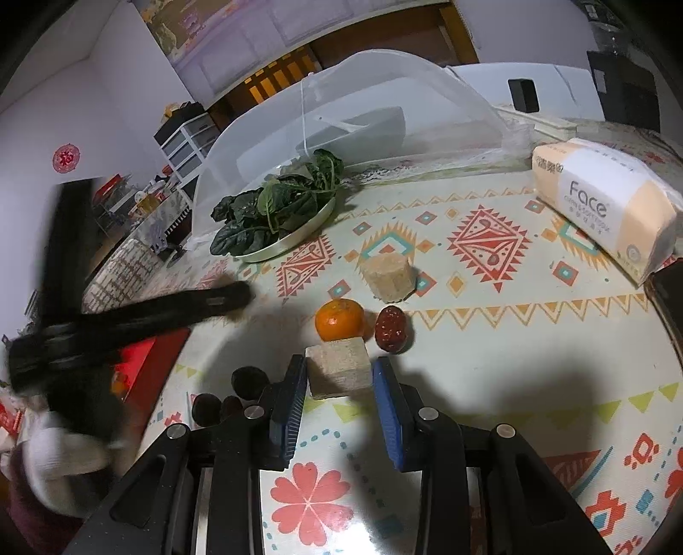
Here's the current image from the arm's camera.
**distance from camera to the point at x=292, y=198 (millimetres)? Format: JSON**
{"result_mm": 288}

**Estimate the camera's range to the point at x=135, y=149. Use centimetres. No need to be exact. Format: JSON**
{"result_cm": 134}

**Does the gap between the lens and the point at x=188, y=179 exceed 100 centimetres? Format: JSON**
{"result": true}

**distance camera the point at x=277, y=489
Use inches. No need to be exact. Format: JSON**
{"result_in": 5}

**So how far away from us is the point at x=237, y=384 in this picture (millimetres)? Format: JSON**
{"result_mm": 171}

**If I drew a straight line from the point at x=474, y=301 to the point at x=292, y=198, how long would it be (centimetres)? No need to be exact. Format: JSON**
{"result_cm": 23}

